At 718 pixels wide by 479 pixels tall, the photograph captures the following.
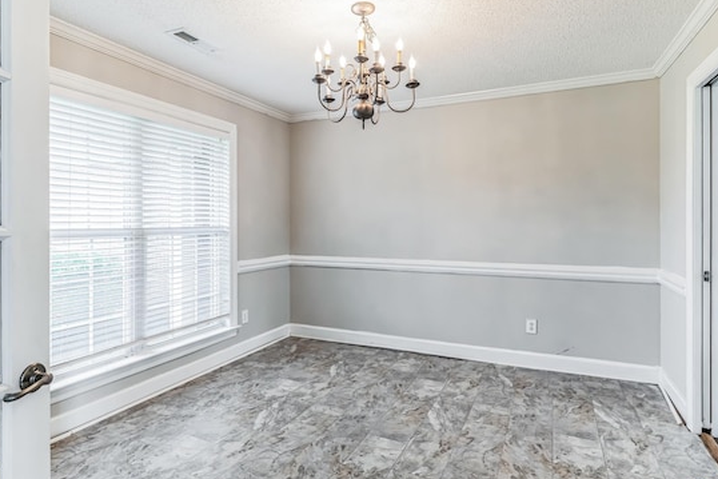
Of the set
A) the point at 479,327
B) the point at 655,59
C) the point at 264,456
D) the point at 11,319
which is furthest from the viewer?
the point at 479,327

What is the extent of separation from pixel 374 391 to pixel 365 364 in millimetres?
580

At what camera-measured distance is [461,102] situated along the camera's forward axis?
4.00m

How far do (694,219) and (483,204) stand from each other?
1.59 meters

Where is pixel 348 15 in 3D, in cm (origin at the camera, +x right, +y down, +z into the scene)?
(-6, -126, 242)

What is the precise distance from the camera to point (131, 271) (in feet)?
9.87

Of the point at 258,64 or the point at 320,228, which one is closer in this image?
the point at 258,64

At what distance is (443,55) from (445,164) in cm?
123

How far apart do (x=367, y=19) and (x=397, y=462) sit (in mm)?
2451

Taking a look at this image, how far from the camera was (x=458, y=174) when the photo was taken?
4.07 meters

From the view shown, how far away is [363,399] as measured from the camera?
319 centimetres

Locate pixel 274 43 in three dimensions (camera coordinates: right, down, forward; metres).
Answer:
(-0.55, -1.28, 2.80)

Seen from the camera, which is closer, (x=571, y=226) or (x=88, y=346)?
(x=88, y=346)

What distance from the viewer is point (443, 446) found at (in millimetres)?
2556

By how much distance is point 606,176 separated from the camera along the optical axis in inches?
142

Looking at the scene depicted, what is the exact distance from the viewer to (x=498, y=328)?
13.1 ft

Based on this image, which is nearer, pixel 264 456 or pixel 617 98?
pixel 264 456

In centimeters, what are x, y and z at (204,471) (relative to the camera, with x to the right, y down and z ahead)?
(-79, 119, 228)

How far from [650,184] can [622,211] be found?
0.90 feet

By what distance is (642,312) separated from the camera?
356cm

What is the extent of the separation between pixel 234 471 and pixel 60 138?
213 centimetres

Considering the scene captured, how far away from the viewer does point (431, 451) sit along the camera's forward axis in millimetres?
2498

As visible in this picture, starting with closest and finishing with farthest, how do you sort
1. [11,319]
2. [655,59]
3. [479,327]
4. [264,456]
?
[11,319] < [264,456] < [655,59] < [479,327]
